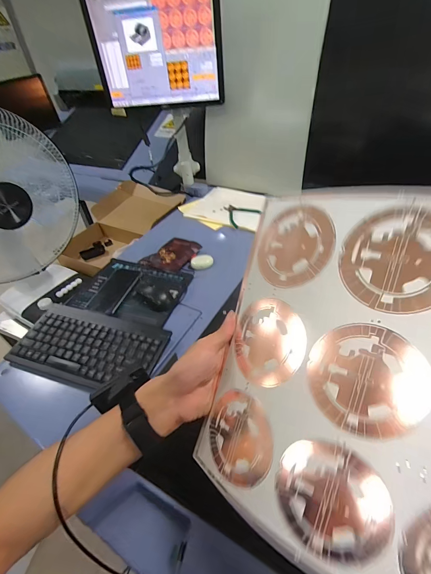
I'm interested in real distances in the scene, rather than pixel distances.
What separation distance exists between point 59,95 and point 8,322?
1.781 m

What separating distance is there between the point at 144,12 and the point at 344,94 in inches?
24.01

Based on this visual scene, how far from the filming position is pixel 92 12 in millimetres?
760

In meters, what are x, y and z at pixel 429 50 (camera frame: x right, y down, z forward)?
(0.586, -0.646, 0.782)

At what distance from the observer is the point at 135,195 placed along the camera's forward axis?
1506mm

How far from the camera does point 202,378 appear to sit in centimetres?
32.2

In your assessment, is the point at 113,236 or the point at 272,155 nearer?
the point at 272,155

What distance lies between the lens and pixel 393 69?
0.826 m

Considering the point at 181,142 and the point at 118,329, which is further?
the point at 181,142

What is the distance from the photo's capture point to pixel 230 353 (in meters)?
0.341

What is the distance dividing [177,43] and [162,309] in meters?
0.737

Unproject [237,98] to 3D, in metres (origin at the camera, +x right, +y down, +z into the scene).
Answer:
(0.070, -0.585, 0.889)

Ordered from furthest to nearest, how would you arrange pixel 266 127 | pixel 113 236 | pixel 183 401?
pixel 113 236 > pixel 266 127 > pixel 183 401

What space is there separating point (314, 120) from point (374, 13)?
0.893 feet

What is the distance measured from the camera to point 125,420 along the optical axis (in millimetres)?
313

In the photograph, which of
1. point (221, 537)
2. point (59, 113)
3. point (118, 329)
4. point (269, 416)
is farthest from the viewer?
point (59, 113)

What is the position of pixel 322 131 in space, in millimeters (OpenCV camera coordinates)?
(347, -507, 930)

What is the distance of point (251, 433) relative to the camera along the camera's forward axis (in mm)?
291

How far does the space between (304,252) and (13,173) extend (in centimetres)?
92.4

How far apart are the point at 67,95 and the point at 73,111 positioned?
4.06 inches

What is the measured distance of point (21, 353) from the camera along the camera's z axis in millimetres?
554

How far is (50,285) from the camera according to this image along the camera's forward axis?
3.652 ft

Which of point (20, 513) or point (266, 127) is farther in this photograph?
point (266, 127)
